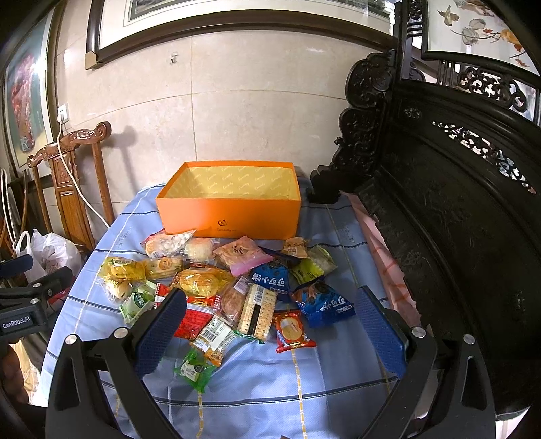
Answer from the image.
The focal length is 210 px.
### what is distance of point (222, 302) to the camera
33 centimetres.

### what is distance of point (210, 351) to the camera
27 centimetres.

### what is distance of the open orange box at pixel (230, 213) to the camera
45 centimetres.

### what is distance of point (145, 216) to the camera
55 centimetres.

### what is distance of point (110, 306) to the camera
32 centimetres.

